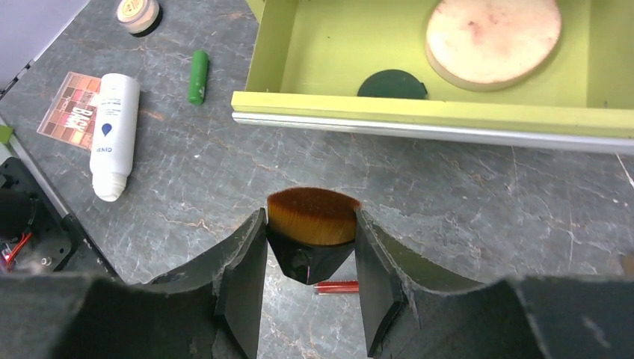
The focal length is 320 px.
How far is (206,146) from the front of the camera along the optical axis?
0.385 metres

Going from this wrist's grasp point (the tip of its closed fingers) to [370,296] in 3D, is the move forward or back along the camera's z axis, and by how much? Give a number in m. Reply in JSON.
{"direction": "back", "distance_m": 0.041}

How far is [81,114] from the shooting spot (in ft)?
1.442

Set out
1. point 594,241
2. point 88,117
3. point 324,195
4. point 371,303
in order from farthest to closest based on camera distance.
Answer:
point 88,117, point 594,241, point 324,195, point 371,303

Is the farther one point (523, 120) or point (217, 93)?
point (217, 93)

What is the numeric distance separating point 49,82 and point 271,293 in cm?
48.4

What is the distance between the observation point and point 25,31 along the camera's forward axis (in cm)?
54.3

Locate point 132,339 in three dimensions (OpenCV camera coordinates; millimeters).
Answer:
(-25, 22, 44)

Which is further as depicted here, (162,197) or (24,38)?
(24,38)

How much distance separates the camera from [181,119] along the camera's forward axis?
1.333 feet

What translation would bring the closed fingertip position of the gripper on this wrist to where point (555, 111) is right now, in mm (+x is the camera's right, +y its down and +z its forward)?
(129, -54, 20)

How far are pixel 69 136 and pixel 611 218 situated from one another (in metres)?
0.611

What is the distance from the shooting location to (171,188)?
382 mm

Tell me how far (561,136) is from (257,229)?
0.168 metres

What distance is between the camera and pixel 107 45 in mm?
482

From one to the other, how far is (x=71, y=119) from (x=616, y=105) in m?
0.575

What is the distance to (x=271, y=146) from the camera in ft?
1.187

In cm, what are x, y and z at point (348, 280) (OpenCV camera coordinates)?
(3.1, 9.3, 30.1)

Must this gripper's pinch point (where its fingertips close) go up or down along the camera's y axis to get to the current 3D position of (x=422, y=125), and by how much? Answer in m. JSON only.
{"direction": "up", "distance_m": 0.050}

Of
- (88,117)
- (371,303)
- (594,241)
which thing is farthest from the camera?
(88,117)

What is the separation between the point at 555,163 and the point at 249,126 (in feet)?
1.011

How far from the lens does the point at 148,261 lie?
1.190ft

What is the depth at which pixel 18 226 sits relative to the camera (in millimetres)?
392

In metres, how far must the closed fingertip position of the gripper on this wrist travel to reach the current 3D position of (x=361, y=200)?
0.176

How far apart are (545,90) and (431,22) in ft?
0.314

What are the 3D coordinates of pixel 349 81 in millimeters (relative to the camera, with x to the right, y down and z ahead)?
(28, -82, 268)

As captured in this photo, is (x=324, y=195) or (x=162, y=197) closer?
(x=324, y=195)
